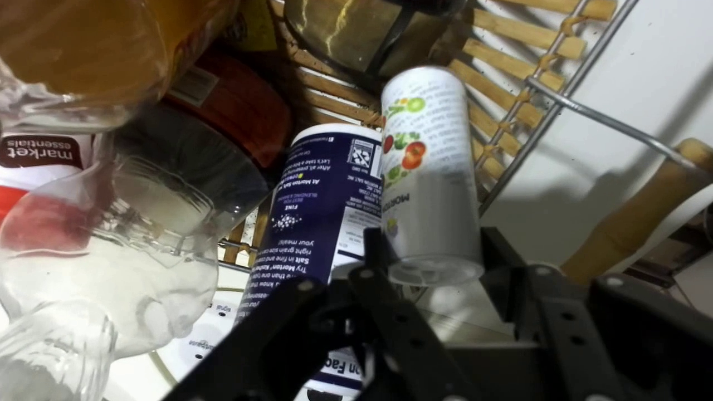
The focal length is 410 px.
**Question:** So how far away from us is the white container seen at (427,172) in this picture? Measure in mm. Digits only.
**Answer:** 160

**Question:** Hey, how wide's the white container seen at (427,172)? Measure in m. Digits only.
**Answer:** 0.037

